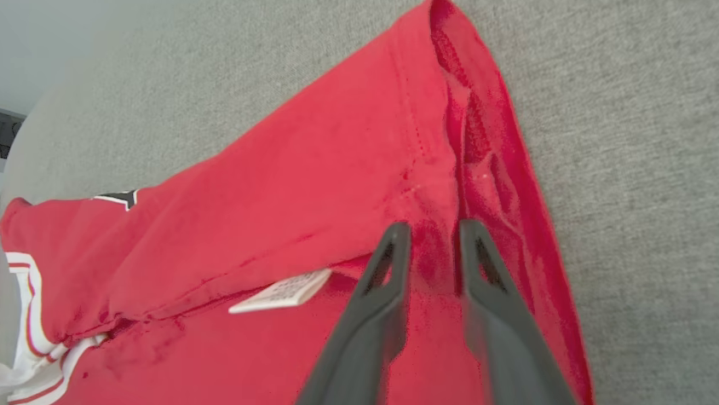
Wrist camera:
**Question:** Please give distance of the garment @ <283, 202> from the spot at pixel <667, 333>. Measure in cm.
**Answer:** The distance from the garment @ <283, 202> to the spot at pixel <667, 333> is 12.3 centimeters.

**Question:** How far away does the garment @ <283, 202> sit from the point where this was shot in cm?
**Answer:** The garment @ <283, 202> is at a depth of 15.5 centimeters.

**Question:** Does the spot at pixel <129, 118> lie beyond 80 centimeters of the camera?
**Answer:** no

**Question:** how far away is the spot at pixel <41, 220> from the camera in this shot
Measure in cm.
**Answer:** The depth of the spot at pixel <41, 220> is 32.9 centimeters.

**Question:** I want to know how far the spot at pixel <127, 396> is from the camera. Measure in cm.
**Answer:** Looking through the camera, the spot at pixel <127, 396> is about 23.3 centimeters away.

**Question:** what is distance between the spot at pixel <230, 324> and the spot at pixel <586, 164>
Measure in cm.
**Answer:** The distance separating the spot at pixel <230, 324> and the spot at pixel <586, 164> is roughly 15.1 centimeters.

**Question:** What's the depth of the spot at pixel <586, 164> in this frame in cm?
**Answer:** Judging by eye, the spot at pixel <586, 164> is 11.1 centimeters from the camera.

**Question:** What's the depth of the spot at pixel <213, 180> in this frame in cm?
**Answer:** From where the picture was taken, the spot at pixel <213, 180> is about 18.0 centimeters away.

